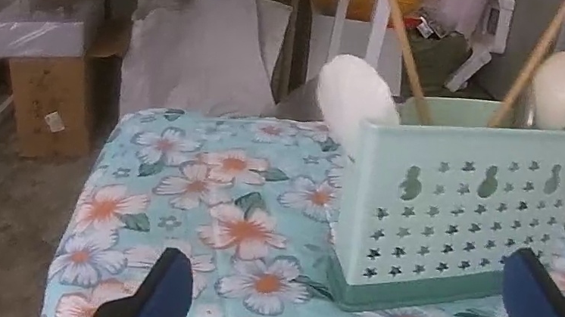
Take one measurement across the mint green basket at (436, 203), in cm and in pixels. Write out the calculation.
Physical span ≈ 15.5 cm
Edges: (442, 301), (478, 100)
Span in pixels = √((478 - 442)² + (301 - 100)²) = 204 px
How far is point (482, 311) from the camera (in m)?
0.315
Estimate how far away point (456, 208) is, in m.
0.306
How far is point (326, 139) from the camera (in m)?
0.526
